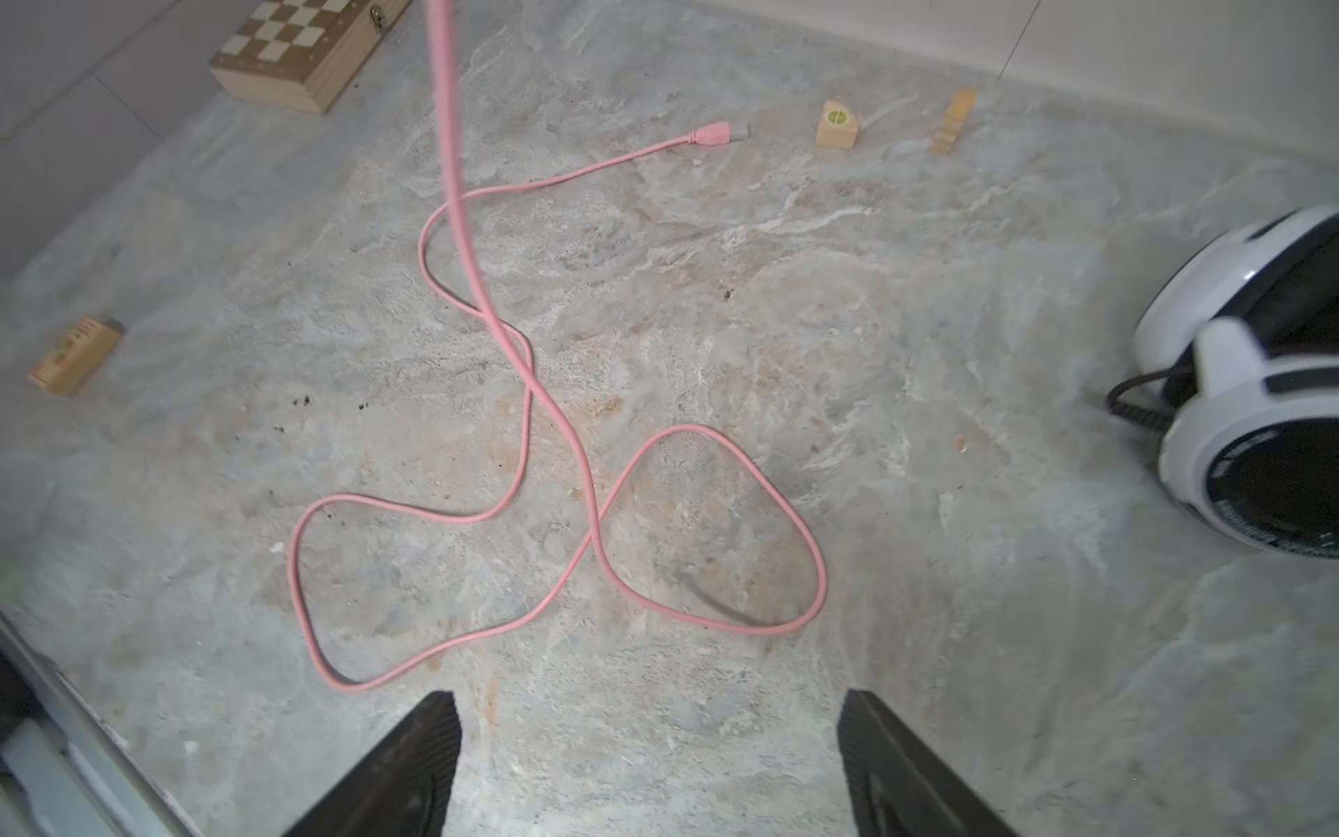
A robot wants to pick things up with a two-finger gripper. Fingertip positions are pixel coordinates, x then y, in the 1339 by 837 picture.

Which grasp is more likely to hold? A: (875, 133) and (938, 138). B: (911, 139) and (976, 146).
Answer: B

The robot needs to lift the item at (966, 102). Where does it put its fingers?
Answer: [[923, 128], [970, 140]]

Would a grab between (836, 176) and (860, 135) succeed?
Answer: No

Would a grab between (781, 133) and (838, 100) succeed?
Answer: No

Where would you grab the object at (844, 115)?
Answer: [[805, 126], [868, 135]]

